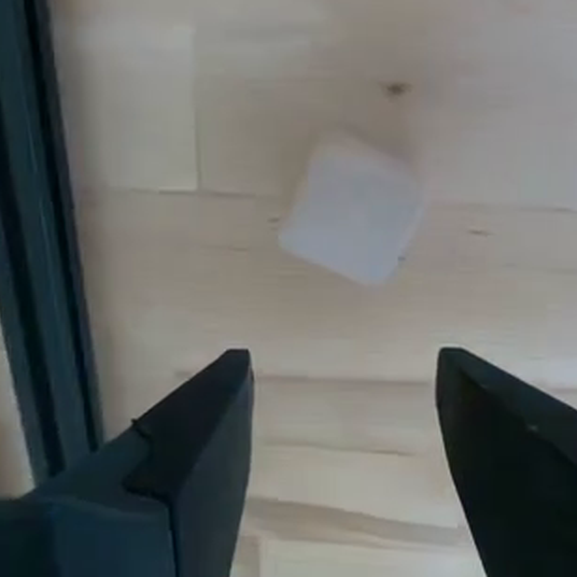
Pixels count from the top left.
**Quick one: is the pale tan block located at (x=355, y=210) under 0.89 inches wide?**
Nope.

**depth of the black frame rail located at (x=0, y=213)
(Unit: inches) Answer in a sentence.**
By my estimate, the black frame rail located at (x=0, y=213) is 7.0 inches from the camera.

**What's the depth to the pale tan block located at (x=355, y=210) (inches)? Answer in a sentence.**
The distance between the lens and the pale tan block located at (x=355, y=210) is 7.2 inches.

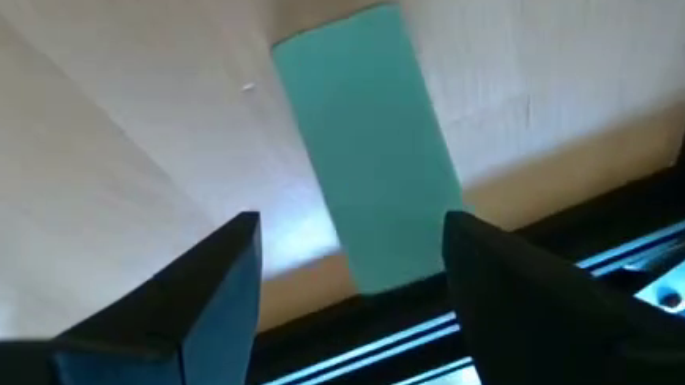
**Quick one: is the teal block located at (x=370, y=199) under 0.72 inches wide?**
Nope.

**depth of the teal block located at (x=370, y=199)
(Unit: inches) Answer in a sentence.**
By my estimate, the teal block located at (x=370, y=199) is 4.4 inches from the camera.

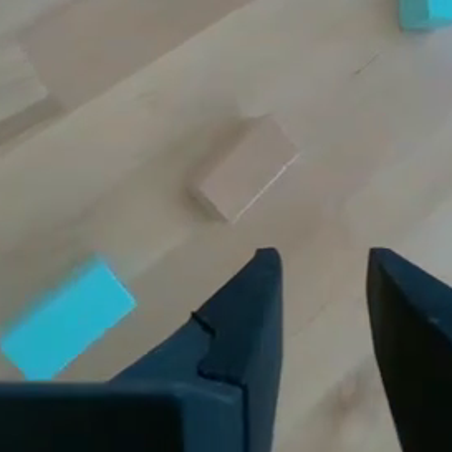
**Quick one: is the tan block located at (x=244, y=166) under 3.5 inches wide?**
Yep.

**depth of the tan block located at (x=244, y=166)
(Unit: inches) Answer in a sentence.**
By my estimate, the tan block located at (x=244, y=166) is 12.8 inches from the camera.

